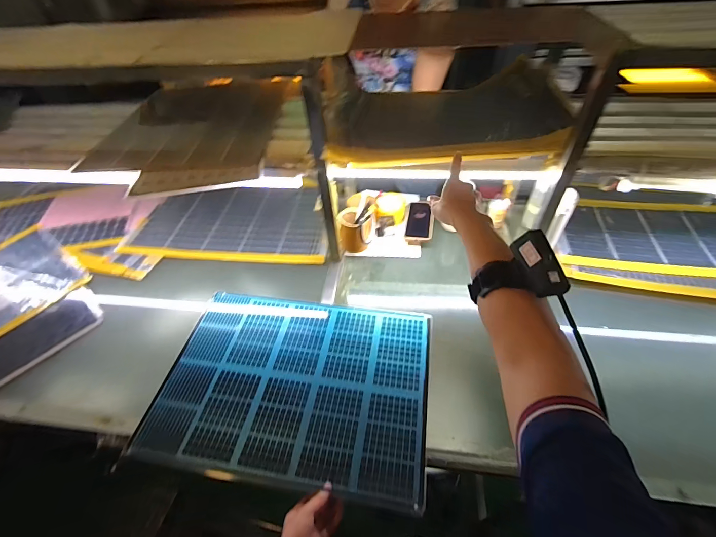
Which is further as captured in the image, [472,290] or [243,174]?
[243,174]

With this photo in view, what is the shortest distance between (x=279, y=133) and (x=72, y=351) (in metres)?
0.75

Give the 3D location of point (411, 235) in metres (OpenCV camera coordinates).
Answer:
(0.156, -0.095, 0.986)

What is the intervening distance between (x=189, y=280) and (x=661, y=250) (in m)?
1.32

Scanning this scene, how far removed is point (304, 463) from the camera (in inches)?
24.38

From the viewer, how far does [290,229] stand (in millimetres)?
1068

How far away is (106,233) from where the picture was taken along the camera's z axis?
113.0 cm

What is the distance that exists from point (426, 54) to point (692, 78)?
60.36 inches

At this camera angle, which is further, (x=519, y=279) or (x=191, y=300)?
(x=191, y=300)

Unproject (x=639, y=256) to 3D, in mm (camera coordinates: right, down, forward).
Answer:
(787, -33, 948)

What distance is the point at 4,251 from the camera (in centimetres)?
110.5

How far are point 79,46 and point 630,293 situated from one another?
6.002 feet

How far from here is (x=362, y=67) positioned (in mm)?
1183

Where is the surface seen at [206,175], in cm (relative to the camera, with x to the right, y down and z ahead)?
(-31.6, -19.5, 70.7)

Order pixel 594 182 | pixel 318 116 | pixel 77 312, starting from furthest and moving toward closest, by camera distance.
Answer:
pixel 77 312
pixel 594 182
pixel 318 116

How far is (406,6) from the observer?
3.490 feet

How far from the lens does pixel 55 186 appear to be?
1.33m

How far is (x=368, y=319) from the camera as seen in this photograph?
82.1 cm

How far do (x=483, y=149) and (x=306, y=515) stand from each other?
30.44 inches

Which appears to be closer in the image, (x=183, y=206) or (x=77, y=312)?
(x=77, y=312)

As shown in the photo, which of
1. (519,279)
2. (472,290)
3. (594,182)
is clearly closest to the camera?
(519,279)

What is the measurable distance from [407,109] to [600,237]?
0.65m

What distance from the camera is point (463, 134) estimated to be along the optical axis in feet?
2.65
